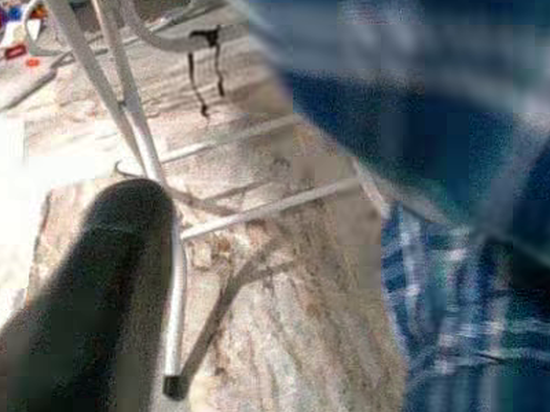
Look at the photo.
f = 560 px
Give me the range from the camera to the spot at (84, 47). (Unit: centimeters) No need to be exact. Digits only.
68
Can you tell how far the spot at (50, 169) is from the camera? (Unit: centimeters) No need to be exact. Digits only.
130
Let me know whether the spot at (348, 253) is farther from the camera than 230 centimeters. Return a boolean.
false
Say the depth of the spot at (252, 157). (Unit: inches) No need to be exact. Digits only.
47
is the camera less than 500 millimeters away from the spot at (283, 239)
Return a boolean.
false
